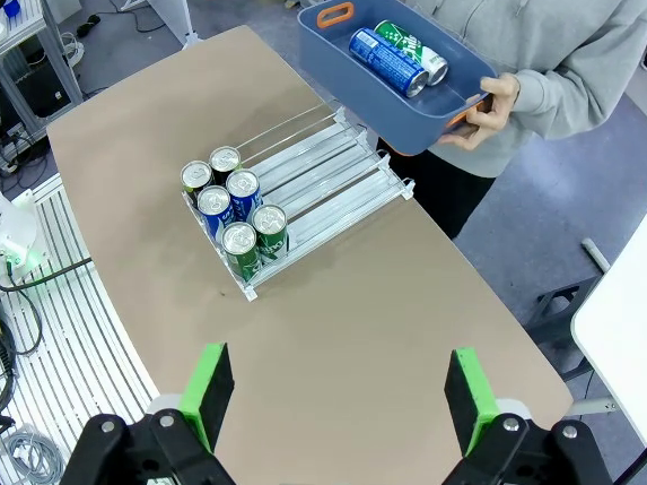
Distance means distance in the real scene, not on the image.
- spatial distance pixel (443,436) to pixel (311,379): 247 millimetres
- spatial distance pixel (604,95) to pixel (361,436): 691 millimetres
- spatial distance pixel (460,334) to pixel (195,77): 814 millimetres
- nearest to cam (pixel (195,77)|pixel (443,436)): pixel (443,436)
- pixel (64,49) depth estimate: 1992 millimetres
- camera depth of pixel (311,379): 642 millimetres
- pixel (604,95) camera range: 521 millimetres
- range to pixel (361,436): 608 millimetres
